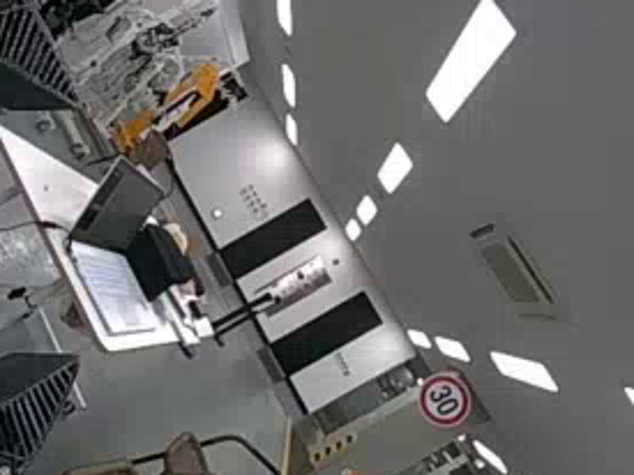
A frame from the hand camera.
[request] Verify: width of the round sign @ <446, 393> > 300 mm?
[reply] yes
